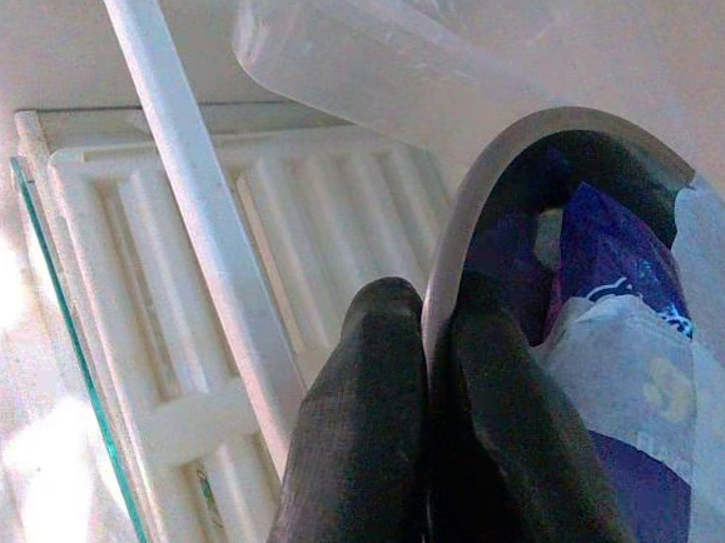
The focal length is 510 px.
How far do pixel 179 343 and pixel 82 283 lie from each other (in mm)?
49

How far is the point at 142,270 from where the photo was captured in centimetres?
23.2

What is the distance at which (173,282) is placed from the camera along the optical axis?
237mm

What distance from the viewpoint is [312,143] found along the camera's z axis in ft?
1.010

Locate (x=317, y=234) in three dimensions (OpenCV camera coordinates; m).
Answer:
(-0.025, -0.021, 0.286)

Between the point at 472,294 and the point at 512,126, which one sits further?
the point at 512,126

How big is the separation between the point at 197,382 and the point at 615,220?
7.12 inches

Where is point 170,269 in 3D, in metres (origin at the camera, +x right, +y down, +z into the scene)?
(-0.089, -0.001, 0.238)

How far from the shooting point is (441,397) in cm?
7.5

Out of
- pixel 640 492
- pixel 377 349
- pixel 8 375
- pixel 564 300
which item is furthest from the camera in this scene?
pixel 8 375

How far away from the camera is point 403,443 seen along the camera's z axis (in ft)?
0.189

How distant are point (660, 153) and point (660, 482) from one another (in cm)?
9.5

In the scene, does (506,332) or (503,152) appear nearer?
(506,332)

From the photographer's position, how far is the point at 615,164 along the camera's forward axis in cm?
13.8

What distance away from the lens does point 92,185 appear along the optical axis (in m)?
0.236

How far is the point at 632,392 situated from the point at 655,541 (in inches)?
1.00

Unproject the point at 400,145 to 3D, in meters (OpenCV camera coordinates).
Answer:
(0.025, -0.086, 0.342)

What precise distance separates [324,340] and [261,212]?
0.077 metres

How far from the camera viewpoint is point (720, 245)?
14.8 cm

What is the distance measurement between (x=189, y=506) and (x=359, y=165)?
0.682ft

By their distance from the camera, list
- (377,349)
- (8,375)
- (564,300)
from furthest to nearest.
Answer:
(8,375) > (564,300) > (377,349)

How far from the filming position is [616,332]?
0.342ft
